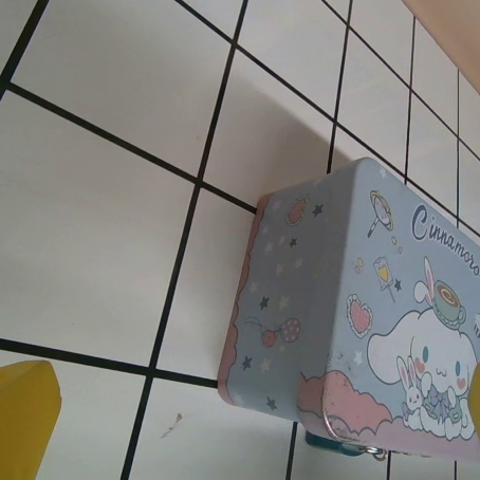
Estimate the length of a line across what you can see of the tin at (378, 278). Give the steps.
True span ≈ 12.8 cm
Edges: (346, 442), (398, 178)
Span in the image = √((398 - 346)² + (442 - 178)²) = 269 px
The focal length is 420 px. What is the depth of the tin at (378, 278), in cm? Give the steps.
Distance = focal length · true span / span in the image = 420 · 12.8 / 269 = 20.0 cm
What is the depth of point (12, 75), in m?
0.176
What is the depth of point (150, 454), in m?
0.187
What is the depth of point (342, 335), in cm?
17.2
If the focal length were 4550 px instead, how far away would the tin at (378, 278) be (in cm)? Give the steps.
Distance = focal length · true span / span in the image = 4550 · 12.8 / 269 = 216.5 cm
